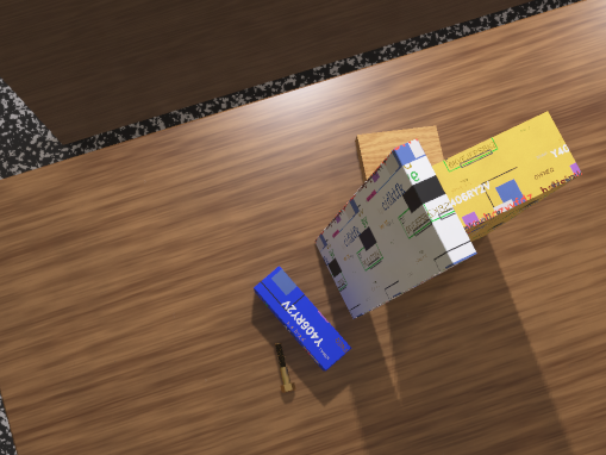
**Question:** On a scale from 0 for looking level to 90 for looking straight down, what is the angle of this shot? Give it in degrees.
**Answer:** 78 deg

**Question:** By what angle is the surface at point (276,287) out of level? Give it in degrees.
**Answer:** 0 deg

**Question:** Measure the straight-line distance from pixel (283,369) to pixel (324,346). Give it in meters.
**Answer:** 0.051 m

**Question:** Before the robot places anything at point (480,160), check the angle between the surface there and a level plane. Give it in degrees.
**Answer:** 0 deg

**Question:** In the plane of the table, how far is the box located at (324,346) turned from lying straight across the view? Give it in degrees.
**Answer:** 49 deg

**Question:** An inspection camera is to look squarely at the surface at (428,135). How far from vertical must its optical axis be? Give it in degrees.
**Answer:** 13 deg

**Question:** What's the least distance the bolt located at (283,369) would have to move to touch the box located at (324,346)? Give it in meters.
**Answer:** 0.013 m

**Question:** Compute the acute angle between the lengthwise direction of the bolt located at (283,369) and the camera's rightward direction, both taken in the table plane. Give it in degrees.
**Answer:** 77 deg

